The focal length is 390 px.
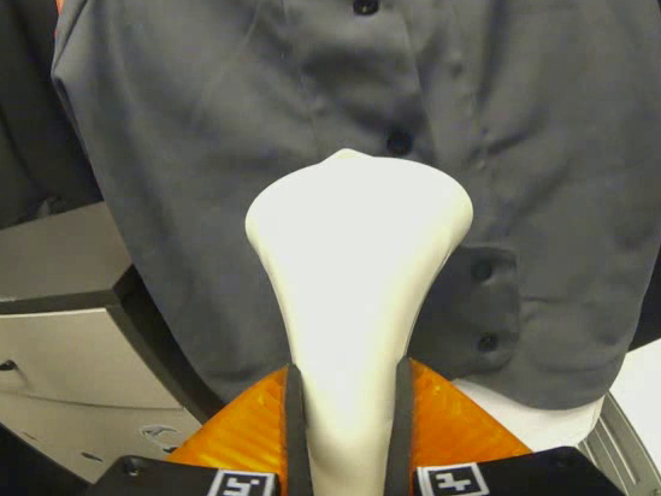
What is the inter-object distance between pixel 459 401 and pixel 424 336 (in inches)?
8.03

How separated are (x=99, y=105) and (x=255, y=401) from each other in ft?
0.726

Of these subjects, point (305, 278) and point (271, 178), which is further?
point (271, 178)

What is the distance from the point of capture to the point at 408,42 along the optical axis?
20.6cm

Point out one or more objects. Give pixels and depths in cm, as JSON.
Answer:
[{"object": "grey shirt", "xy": [408, 57], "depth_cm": 20.9}, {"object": "grey cabinet", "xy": [46, 346], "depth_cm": 32.1}, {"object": "garment steamer", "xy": [355, 272], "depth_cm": 14.7}]

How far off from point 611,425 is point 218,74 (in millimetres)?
945

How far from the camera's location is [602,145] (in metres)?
0.224

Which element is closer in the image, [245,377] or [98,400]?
[245,377]

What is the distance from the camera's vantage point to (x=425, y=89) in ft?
0.728

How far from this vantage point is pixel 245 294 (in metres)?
0.283

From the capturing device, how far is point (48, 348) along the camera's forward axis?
32.3cm

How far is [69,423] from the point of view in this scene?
441 millimetres

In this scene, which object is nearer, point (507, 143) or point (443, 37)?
point (443, 37)

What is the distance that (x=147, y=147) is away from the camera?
0.234 metres

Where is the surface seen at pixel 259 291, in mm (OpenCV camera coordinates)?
(-52, 38, 283)

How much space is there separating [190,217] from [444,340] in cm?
22.8

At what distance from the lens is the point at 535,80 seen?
0.707 feet

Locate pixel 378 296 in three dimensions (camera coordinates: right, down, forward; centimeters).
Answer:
(1.8, 2.1, 14.4)
